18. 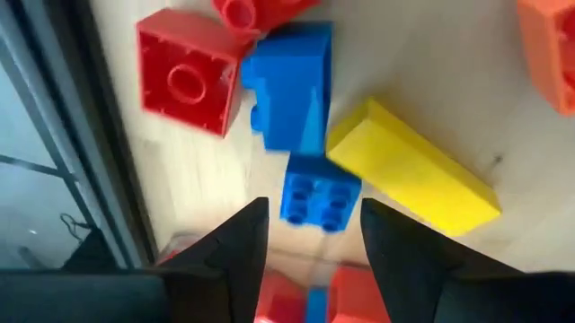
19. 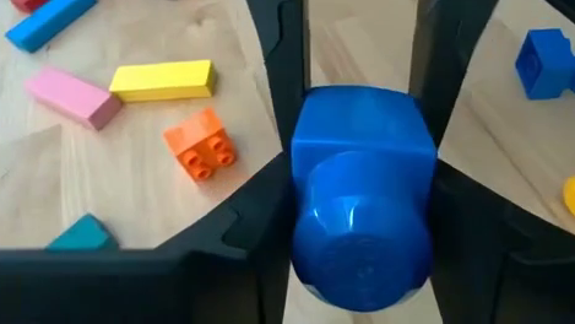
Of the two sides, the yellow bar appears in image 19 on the left.
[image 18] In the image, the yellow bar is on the right.
